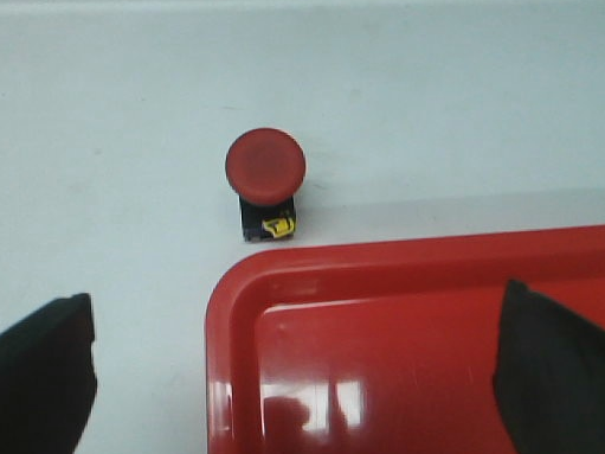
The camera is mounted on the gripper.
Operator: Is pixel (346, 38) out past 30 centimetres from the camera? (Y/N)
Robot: Y
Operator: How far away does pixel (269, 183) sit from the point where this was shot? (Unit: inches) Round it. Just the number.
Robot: 11
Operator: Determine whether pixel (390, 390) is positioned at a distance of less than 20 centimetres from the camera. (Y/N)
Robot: N
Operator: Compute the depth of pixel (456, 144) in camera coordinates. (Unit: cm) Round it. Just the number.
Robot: 37
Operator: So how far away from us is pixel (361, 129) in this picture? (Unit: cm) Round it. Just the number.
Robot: 37
